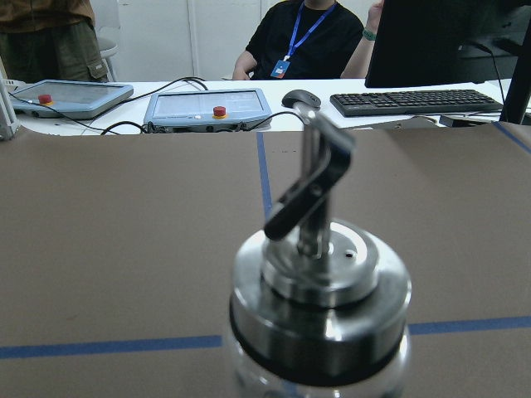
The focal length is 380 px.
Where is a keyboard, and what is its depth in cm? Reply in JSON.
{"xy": [415, 101], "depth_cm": 102.4}
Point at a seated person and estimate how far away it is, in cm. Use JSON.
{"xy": [307, 41], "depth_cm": 161.5}
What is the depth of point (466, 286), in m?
0.335
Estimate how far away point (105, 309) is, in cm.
30.9
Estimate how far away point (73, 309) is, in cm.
30.8
